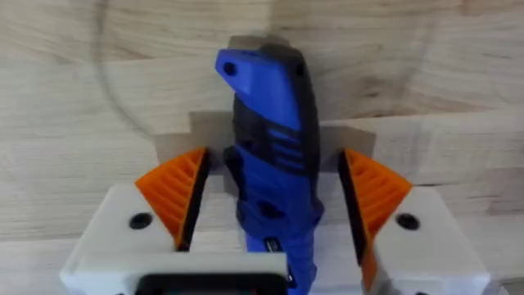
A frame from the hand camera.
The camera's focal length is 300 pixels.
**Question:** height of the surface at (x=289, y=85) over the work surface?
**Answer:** Its height is 4.3 centimeters.

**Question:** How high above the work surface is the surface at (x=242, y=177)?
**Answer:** It's 3.2 centimeters up.

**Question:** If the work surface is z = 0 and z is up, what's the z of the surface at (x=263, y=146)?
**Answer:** Its height is 3.8 centimeters.

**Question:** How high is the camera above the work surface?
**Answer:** The camera is at 17.5 centimeters.

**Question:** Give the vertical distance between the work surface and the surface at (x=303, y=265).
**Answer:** Its height is 4.5 centimeters.

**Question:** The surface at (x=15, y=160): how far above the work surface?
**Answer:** It's 0.0 centimeters up.

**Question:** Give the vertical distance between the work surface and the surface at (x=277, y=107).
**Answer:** It's 4.1 centimeters up.

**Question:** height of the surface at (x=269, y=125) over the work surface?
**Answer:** Its height is 3.9 centimeters.

